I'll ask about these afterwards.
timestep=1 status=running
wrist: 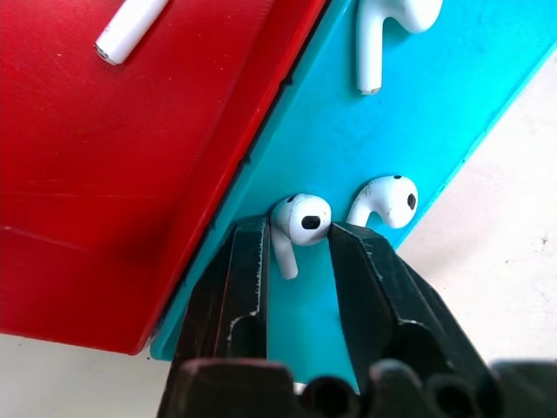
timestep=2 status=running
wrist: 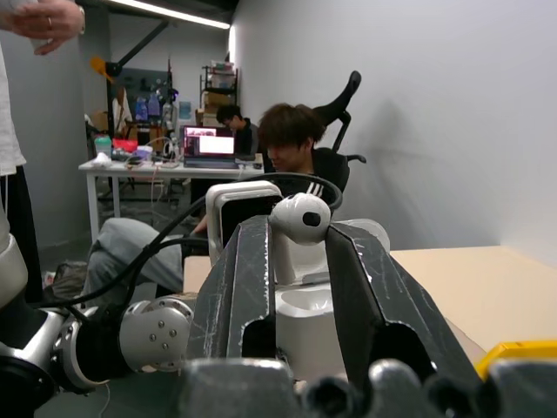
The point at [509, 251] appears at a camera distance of 32.7 in.
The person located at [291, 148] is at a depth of 46.0 in.
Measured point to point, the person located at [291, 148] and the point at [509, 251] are 27.1 in apart.
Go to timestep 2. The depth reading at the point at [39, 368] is 9.9 in.
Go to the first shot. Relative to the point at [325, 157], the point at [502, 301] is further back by 2.5 in.
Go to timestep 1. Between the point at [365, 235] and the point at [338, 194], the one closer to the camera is the point at [365, 235].
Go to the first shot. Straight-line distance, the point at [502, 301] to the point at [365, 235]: 4.9 in.
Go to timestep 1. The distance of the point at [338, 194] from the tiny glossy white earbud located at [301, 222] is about 0.8 in.
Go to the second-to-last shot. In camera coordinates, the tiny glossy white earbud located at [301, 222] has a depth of 3.6 in.
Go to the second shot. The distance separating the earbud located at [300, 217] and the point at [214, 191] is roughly 4.1 in.
